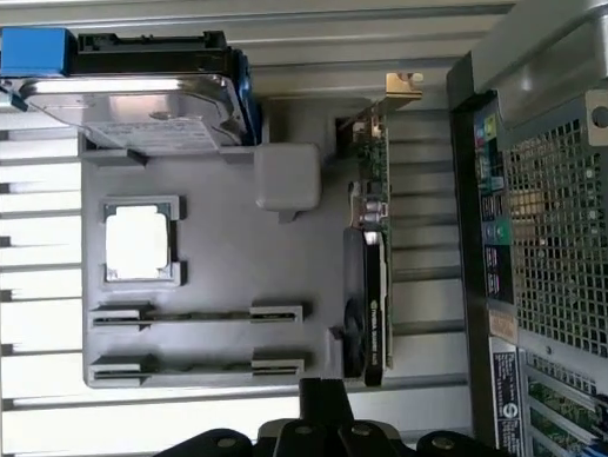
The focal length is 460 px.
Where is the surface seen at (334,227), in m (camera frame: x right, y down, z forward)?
(0.022, -0.001, 0.338)

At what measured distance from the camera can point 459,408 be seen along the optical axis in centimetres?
35.0

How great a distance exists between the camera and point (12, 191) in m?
0.339

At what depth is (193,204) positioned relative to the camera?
0.335m

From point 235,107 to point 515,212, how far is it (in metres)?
0.181

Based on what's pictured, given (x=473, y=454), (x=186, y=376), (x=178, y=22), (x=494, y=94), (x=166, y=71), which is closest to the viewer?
(x=473, y=454)

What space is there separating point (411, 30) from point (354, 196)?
0.157 meters

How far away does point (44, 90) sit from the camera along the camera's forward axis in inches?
7.54

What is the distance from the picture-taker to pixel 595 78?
0.664 feet

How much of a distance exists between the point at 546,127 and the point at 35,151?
345mm

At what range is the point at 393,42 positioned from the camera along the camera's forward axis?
35.7cm

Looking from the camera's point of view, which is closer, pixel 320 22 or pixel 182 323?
pixel 182 323

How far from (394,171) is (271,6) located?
16.0 centimetres

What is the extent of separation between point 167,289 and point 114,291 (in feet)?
0.125

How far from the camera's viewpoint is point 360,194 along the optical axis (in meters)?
0.285

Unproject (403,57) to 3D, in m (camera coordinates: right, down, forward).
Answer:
(0.077, -0.132, 0.357)

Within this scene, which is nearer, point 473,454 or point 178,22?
point 473,454

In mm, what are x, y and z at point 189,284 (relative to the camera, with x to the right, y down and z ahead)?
(-83, 40, 333)

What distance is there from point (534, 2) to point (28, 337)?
38.6cm

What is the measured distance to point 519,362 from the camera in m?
0.333

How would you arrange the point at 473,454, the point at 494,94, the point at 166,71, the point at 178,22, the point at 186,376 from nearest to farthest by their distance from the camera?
the point at 473,454, the point at 166,71, the point at 494,94, the point at 186,376, the point at 178,22

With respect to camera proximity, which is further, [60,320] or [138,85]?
[60,320]

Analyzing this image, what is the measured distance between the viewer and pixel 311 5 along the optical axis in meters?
0.356
